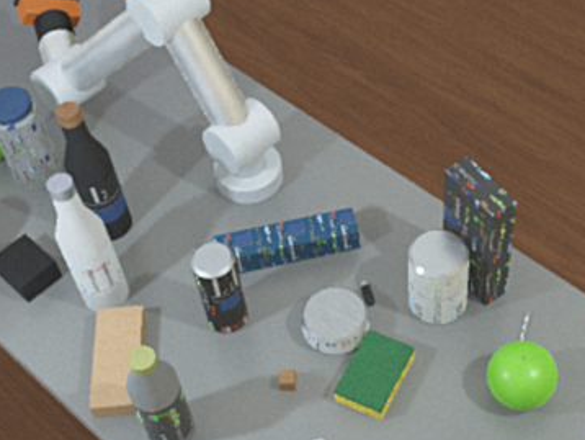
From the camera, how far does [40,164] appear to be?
1.523 m

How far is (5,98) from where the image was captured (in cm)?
146.7

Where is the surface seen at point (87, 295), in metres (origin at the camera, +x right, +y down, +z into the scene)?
(-0.265, 0.098, 1.395)

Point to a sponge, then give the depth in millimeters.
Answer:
(375, 373), 1296 millimeters

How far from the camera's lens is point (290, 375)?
1312 millimetres

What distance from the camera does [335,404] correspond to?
4.274 ft

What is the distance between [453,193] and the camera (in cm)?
128.0

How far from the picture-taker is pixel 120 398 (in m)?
1.308

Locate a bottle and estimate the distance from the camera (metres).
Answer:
(159, 401), 1.193 metres

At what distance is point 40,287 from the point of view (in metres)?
1.440

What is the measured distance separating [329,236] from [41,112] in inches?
20.97

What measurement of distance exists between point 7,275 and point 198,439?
35.1 cm

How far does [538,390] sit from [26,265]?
2.244ft

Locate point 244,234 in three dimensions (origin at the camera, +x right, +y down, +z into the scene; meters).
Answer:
(-0.064, 0.020, 1.430)

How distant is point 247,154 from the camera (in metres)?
1.437
